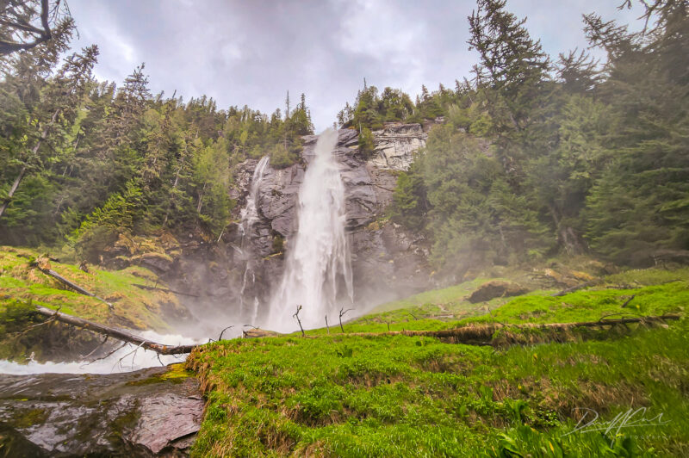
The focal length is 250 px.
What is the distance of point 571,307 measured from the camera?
8.36m

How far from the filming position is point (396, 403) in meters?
4.99

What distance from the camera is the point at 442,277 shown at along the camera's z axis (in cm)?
2861

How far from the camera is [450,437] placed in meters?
3.50

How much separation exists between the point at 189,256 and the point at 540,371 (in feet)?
120

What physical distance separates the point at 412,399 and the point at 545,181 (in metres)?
24.4

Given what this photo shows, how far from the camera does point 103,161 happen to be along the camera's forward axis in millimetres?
29469

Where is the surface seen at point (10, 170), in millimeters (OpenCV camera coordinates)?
(-29247, -5095, 21891)

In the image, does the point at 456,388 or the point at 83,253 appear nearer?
the point at 456,388

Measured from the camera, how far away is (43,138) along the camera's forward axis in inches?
936

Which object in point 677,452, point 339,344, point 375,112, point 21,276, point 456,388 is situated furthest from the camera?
point 375,112

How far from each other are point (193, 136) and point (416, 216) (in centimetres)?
3892

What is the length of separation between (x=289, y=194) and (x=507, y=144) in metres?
32.0

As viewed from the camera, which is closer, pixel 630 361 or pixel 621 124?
pixel 630 361

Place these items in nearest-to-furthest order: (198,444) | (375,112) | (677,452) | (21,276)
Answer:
(677,452), (198,444), (21,276), (375,112)

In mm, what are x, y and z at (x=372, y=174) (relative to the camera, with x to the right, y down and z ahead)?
(5239, -10235, 46750)

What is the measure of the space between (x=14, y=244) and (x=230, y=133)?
42.5 metres

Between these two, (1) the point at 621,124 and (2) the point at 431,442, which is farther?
(1) the point at 621,124

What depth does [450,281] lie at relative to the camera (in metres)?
27.3

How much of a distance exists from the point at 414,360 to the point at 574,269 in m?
17.5

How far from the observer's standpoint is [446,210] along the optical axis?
30547mm

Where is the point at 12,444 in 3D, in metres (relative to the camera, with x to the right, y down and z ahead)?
(-5.26, 3.42, 3.96)

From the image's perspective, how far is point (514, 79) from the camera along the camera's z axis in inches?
1006
